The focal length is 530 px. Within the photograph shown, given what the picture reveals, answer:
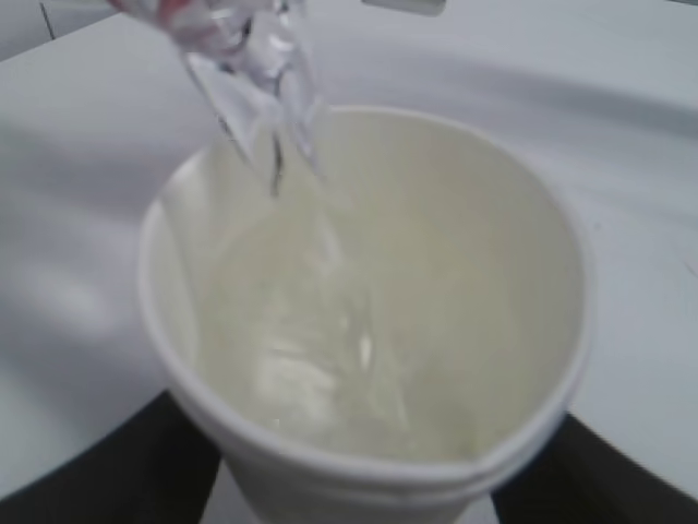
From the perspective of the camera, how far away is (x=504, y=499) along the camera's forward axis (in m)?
0.107

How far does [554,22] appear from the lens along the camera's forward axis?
513 millimetres

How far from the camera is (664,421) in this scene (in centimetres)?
19.3

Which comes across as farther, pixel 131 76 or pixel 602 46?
pixel 602 46

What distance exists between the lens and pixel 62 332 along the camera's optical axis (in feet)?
0.711

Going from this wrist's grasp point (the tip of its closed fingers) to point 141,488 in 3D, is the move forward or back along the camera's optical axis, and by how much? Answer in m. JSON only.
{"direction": "back", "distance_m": 0.046}

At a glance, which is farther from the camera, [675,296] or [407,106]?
[407,106]

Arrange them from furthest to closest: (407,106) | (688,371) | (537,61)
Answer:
(537,61)
(407,106)
(688,371)

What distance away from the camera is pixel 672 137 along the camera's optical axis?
1.146ft

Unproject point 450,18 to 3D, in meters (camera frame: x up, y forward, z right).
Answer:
(0.217, 0.518, 0.098)

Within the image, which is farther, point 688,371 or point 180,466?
point 688,371

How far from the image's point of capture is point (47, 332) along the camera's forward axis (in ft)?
0.710

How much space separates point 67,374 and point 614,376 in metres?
0.207

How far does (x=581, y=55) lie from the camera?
1.478 ft

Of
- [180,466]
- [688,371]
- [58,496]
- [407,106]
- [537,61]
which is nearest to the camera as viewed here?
[58,496]

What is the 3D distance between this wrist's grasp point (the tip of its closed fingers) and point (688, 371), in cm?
15.7

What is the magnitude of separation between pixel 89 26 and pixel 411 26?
0.282 meters

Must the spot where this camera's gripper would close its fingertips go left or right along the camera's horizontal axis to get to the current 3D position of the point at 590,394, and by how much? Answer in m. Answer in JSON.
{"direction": "right", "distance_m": 0.087}

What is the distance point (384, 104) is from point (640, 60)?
0.759 ft

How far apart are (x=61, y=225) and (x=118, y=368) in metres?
0.100

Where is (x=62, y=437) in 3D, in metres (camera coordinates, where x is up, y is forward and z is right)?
(-0.065, 0.183, -0.097)

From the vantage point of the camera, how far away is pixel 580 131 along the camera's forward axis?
0.352 metres

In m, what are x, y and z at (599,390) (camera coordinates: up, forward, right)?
(-0.054, 0.202, 0.093)

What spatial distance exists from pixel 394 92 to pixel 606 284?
0.698ft

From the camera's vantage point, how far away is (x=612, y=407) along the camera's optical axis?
0.644 feet

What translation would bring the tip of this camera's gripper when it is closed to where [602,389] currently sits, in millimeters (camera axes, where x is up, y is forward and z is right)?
(-22, 82, 93)

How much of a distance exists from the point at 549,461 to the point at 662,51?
0.484 meters
